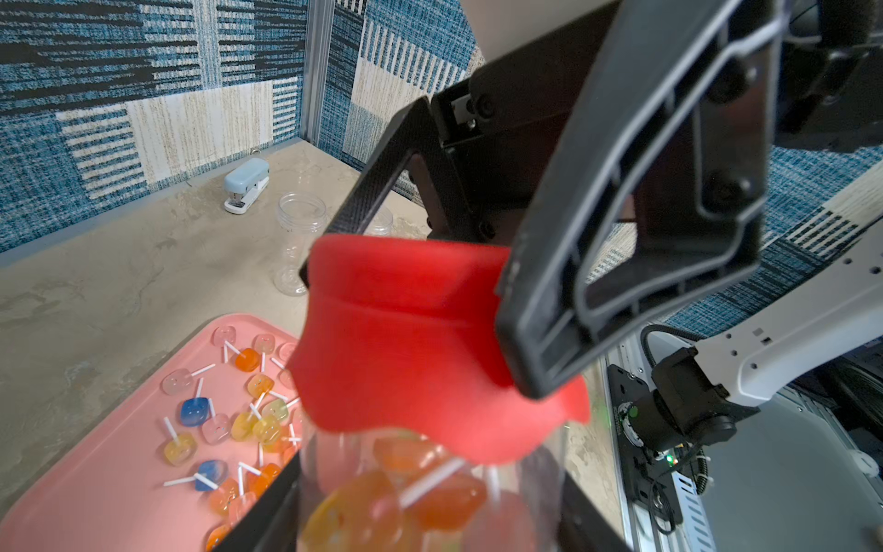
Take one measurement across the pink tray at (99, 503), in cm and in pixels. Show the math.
True size ~ 12.9 cm
Edge pixels: (115, 409), (221, 523)
Apparent size = sqrt((221 - 115)**2 + (523 - 409)**2) = 156 px
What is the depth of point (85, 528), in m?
0.216
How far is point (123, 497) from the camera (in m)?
0.231
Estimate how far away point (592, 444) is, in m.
0.404
